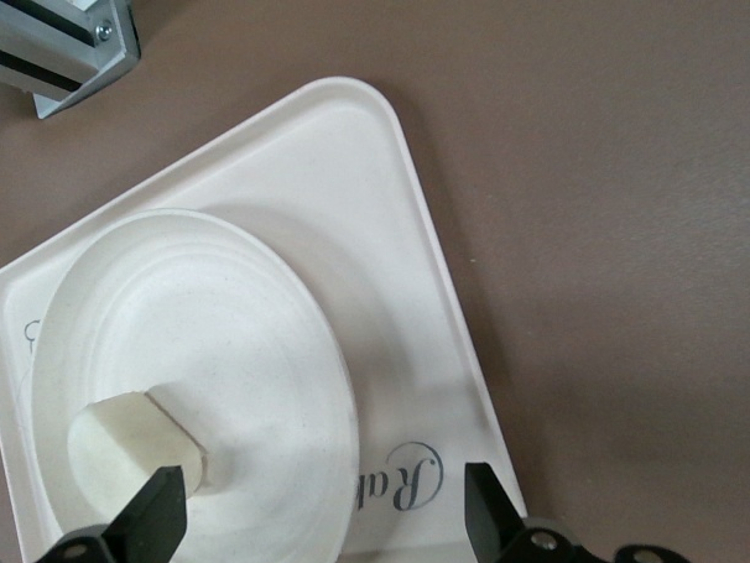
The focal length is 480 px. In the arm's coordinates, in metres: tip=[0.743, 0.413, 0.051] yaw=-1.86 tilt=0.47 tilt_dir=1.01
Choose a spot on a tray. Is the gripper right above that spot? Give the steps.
Tray: at (313, 176)
Where the gripper would land: (382, 434)
Offset right in the picture ≈ -0.029 m
Offset up in the picture ≈ 0.115 m
Picture right, in the arm's axes = (cos(yaw), sin(yaw)) = (cos(-1.86), sin(-1.86)) = (-0.285, -0.958)
Picture up, in the arm's axes = (-sin(yaw), cos(yaw)) = (0.958, -0.285)
Move = offset right × picture right + offset up × picture up = -0.029 × (-0.285, -0.958) + 0.115 × (0.958, -0.285) = (0.118, -0.005) m
New position = tip + move = (0.743, 0.413) + (0.118, -0.005) = (0.861, 0.408) m
Length of the move = √(0.118² + (-0.005)²) = 0.118 m
Lined up (within 0.02 m)? 0.118 ≥ 0.02, so no
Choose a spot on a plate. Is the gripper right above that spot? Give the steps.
Plate: at (176, 308)
Where the gripper would land: (382, 434)
Offset right in the picture ≈ -0.117 m
Offset up in the picture ≈ 0.056 m
Picture right, in the arm's axes = (cos(yaw), sin(yaw)) = (cos(-1.86), sin(-1.86)) = (-0.285, -0.958)
Picture up, in the arm's axes = (-sin(yaw), cos(yaw)) = (0.958, -0.285)
Move = offset right × picture right + offset up × picture up = -0.117 × (-0.285, -0.958) + 0.056 × (0.958, -0.285) = (0.087, 0.096) m
New position = tip + move = (0.743, 0.413) + (0.087, 0.096) = (0.830, 0.509) m
Length of the move = √(0.087² + 0.096²) = 0.130 m
Lined up (within 0.02 m)? 0.130 ≥ 0.02, so no
